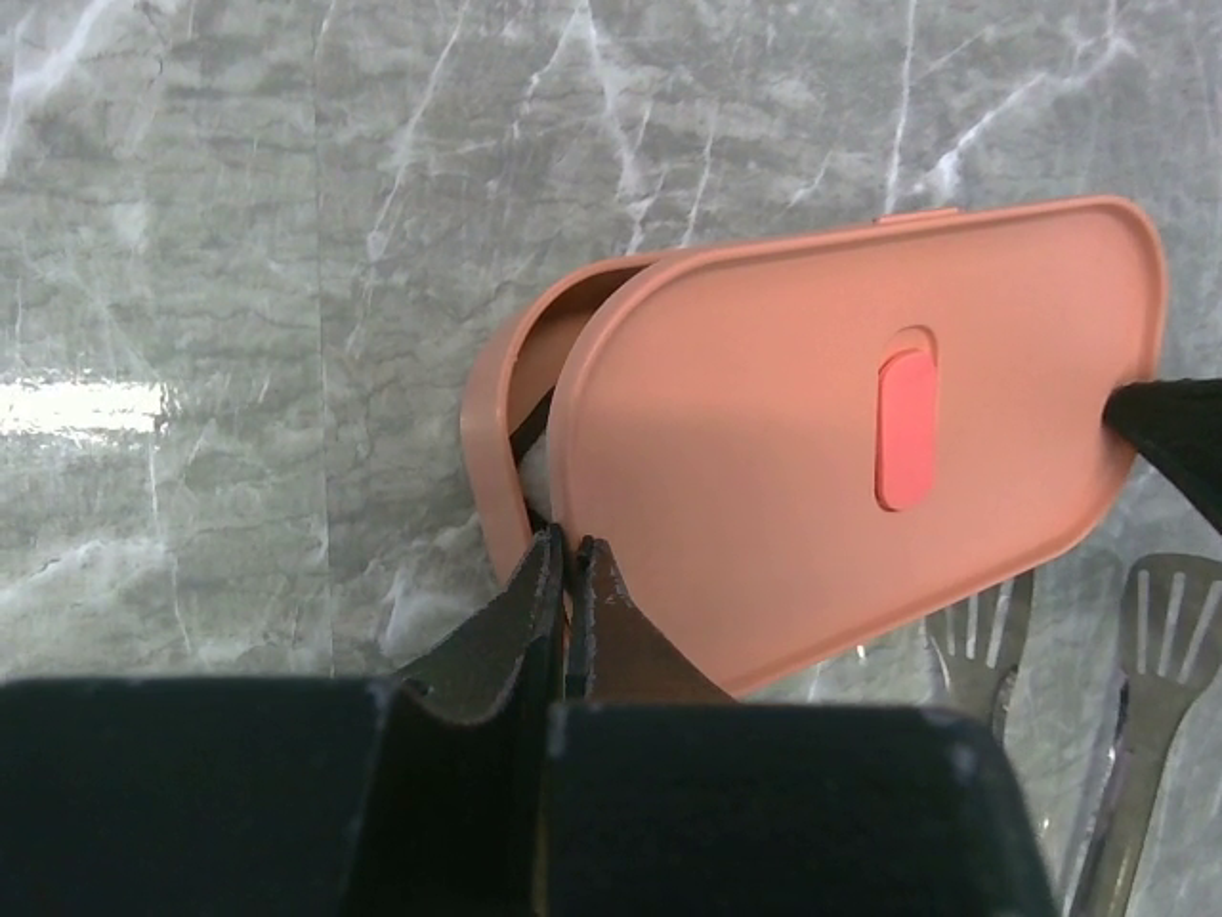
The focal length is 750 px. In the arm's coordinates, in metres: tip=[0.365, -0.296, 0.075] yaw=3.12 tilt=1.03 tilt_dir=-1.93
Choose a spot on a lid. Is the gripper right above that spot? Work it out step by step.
Lid: at (825, 434)
Going straight down, the gripper lands at: (480, 538)
Error right in the picture ≈ 0.059 m
Error up in the picture ≈ 0.026 m
Picture right, in the arm's axes = (cos(yaw), sin(yaw)) = (cos(3.12), sin(3.12)) = (-1.000, 0.022)
Picture up, in the arm's axes = (-sin(yaw), cos(yaw)) = (-0.022, -1.000)
Move = error right · picture right + error up · picture up = 0.059 · (-1.000, 0.022) + 0.026 · (-0.022, -1.000) = (-0.060, -0.025) m
Target = tip + move = (0.365, -0.296) + (-0.060, -0.025) = (0.305, -0.321) m
Length of the move = √((-0.060)² + (-0.025)²) = 0.065 m
Lined up (within 0.02 m)? 0.065 ≥ 0.02, so no
